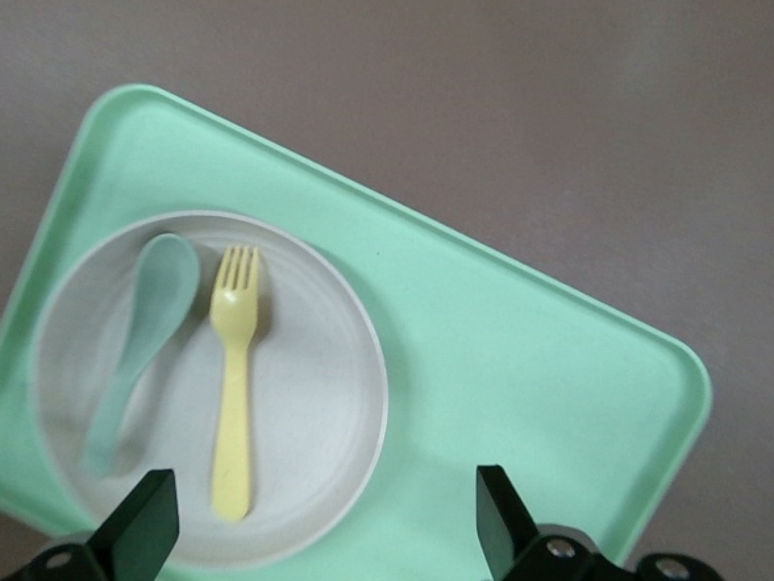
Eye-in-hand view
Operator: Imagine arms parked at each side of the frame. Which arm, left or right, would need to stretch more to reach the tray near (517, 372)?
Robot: Left.
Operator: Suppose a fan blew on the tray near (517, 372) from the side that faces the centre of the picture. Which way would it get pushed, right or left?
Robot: Right.
